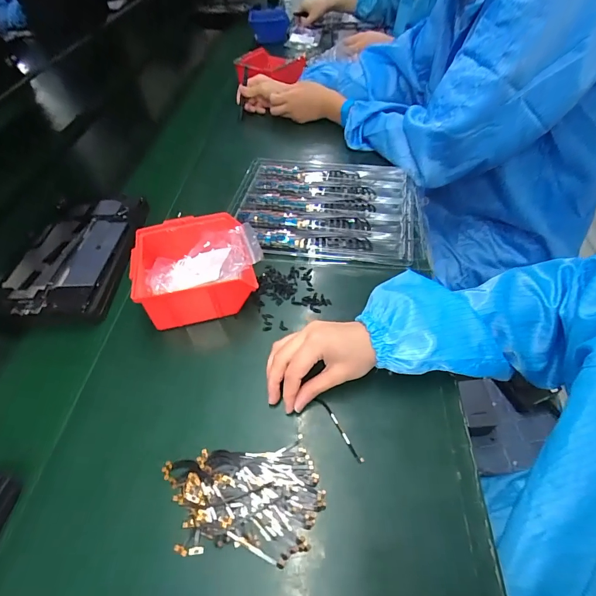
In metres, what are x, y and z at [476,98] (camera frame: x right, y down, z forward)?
(0.248, -0.277, 0.495)

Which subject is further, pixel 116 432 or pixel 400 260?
pixel 400 260

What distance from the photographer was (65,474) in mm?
330

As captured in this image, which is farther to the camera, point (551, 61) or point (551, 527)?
point (551, 61)

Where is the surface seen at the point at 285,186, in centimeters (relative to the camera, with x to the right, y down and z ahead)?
(-2.0, -18.1, 57.9)

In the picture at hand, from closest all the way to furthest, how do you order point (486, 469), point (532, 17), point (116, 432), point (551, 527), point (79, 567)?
point (551, 527) → point (79, 567) → point (116, 432) → point (532, 17) → point (486, 469)

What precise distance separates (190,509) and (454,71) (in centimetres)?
63.1

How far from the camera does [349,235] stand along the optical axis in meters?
0.496

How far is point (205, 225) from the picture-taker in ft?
1.519

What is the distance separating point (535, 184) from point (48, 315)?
778 millimetres

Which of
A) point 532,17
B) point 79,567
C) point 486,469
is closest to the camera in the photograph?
point 79,567

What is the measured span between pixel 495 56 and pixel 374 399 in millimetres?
464

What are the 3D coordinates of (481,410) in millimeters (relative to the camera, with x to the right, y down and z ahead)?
(284, 174, 554)

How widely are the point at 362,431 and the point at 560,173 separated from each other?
0.583 metres

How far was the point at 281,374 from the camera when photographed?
1.146ft

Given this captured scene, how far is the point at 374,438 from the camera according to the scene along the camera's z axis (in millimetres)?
333

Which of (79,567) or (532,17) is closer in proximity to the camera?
(79,567)

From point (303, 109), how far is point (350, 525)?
2.325ft

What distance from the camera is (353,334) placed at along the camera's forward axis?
13.44 inches

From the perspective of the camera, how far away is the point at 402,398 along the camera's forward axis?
0.352 metres

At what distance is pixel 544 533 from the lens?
0.863 feet

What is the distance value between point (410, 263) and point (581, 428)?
0.256 metres

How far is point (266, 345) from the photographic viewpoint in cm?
40.7
